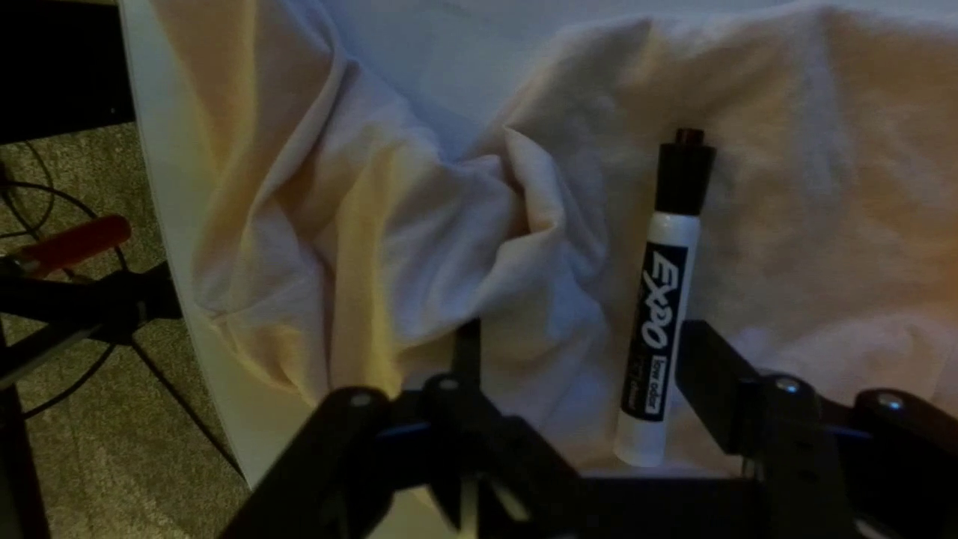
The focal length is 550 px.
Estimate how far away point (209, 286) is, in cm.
21.4
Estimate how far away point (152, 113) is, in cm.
21.2
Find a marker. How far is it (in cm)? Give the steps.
Location: (686, 158)
Edges: (639, 293), (686, 301)
Size in the image = √((686 - 639)² + (301 - 293)²) = 48 px
Actual size ≈ 1.6 cm
Depth = focal length × actual size / size in the image = 550 × 1.6 / 48 = 18.3 cm
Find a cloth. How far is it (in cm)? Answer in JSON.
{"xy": [380, 240], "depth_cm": 16.1}
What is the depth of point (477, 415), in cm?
10.2
